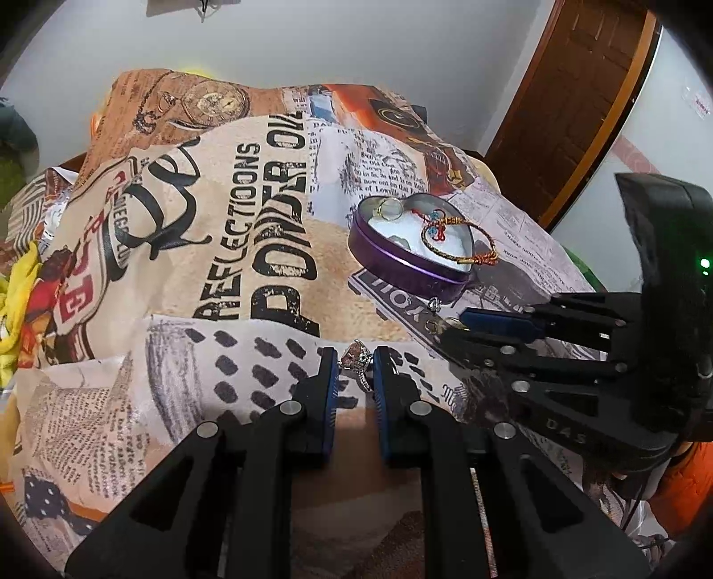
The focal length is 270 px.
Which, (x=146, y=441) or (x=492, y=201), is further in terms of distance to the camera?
(x=492, y=201)

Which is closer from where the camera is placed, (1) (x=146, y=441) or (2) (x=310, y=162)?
(1) (x=146, y=441)

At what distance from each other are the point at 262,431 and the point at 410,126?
673 millimetres

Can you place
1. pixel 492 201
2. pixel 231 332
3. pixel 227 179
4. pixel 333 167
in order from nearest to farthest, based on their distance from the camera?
pixel 231 332 < pixel 227 179 < pixel 333 167 < pixel 492 201

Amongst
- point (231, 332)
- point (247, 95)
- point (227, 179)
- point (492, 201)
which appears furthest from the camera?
point (247, 95)

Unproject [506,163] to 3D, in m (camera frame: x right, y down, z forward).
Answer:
(1.153, -0.952, 1.732)

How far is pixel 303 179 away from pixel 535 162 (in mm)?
1990

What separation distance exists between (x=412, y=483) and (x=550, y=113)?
2.147m

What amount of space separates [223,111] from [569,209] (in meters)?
1.331

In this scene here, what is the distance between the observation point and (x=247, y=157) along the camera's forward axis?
8.95 inches

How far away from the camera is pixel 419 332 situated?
0.589 feet

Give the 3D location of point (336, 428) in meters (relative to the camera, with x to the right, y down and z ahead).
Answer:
(-0.009, 0.059, 0.103)

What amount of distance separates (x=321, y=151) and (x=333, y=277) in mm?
150

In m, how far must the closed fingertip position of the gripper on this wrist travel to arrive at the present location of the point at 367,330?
0.037

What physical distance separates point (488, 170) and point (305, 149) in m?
0.442

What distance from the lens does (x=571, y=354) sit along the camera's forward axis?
0.578ft

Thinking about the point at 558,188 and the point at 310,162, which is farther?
the point at 558,188

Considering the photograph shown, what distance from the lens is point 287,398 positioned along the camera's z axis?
0.112 metres

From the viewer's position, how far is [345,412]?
11.1 centimetres

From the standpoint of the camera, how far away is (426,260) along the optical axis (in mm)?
180

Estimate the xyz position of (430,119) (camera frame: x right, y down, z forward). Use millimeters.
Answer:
(490, -1121, 1537)

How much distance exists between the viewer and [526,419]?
8.3 centimetres

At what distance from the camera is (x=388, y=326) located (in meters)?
0.176

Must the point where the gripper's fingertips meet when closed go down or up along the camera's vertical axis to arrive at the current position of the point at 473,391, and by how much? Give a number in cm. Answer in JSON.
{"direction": "down", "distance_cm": 3.0}

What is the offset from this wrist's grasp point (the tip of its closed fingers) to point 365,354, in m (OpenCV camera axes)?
(0.004, 0.001, 0.011)

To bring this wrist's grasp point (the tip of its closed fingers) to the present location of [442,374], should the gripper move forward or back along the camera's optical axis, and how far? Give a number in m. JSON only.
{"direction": "forward", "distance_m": 0.025}

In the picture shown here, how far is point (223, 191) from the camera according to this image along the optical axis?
0.671 feet
